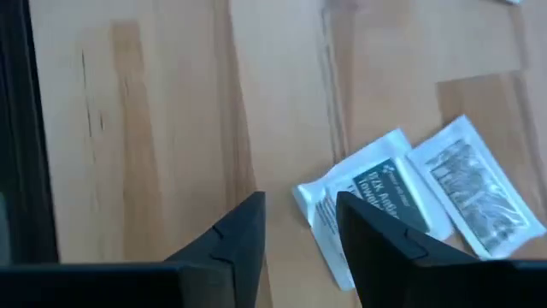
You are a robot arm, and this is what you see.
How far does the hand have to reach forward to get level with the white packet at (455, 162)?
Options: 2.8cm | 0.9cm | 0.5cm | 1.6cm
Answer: 2.8cm
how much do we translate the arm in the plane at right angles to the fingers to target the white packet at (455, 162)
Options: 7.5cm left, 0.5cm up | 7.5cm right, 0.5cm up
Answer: 7.5cm right, 0.5cm up
